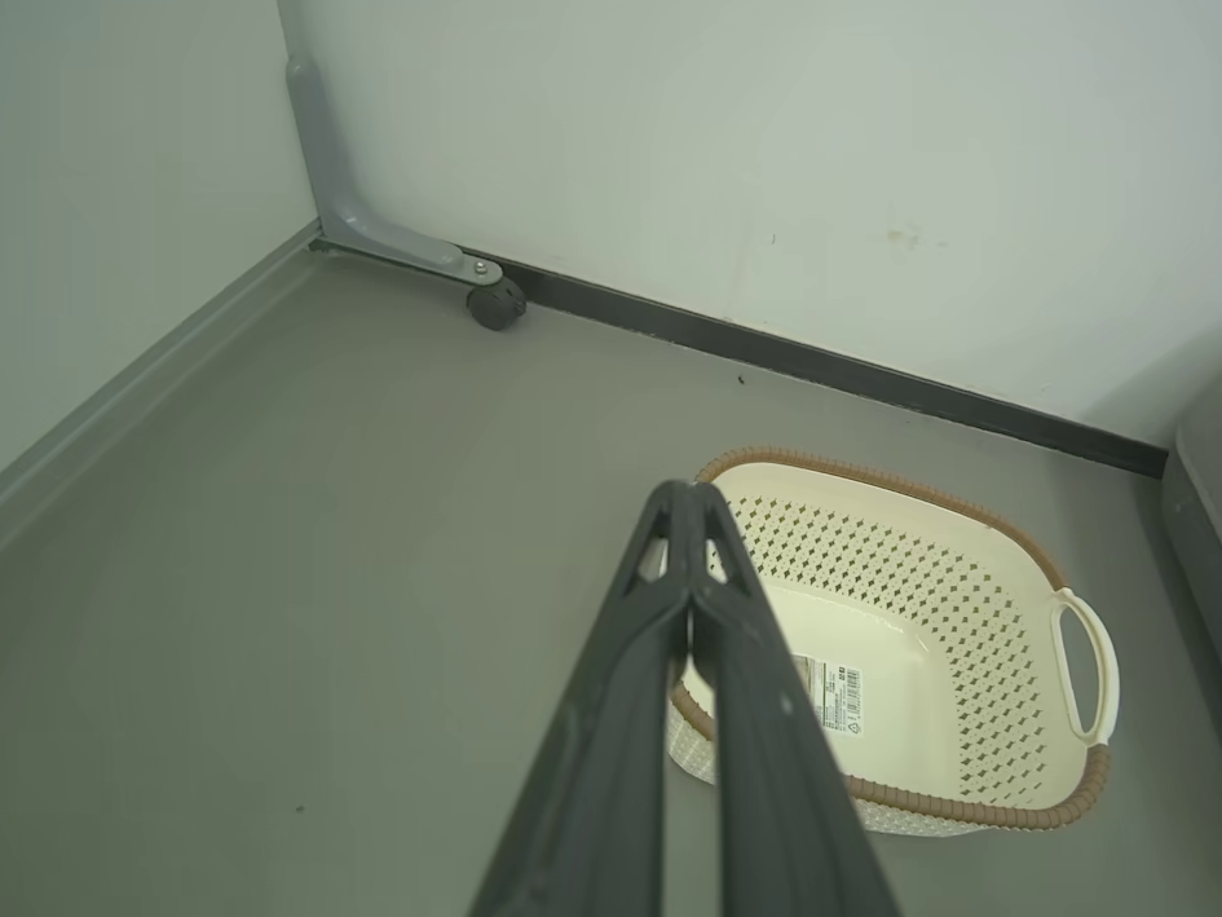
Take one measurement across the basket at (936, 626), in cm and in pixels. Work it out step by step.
True span ≈ 26.2 cm
Edge pixels: (861, 468), (1032, 829)
Span in pixels = √((1032 - 861)² + (829 - 468)²) = 399 px
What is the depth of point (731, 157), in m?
0.621
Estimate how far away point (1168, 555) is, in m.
0.720
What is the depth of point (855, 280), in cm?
69.1
